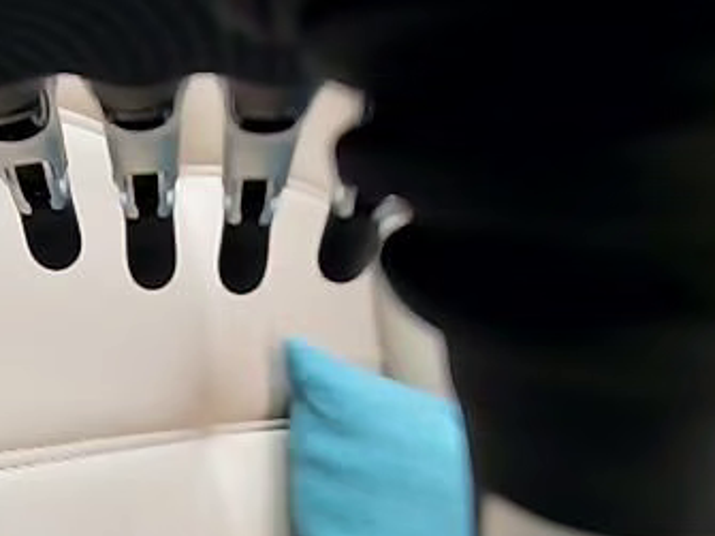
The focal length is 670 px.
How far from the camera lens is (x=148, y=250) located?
18.9cm

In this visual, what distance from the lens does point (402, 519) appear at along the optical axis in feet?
1.29

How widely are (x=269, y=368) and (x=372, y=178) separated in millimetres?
366

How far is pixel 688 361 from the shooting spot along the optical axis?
4.9 cm

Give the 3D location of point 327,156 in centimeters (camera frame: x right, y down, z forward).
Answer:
(-2.4, -7.9, 50.9)

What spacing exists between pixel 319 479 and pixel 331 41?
38.3cm

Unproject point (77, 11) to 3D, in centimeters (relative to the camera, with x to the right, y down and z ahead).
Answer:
(-3.1, -2.8, 7.6)

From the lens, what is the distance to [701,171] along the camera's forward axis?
4.7cm

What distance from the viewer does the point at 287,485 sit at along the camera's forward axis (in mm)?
406

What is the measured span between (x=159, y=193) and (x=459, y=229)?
13.0 cm

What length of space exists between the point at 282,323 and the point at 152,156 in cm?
28.6

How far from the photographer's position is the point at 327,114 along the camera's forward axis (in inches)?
20.41

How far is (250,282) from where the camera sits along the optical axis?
0.19 m

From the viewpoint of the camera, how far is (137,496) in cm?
30.6

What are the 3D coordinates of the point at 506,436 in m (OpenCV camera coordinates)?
(0.012, 0.014, 0.056)

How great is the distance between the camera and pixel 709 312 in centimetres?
4.8

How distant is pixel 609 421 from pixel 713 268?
0.01 meters

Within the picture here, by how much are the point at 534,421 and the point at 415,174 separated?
0.02m
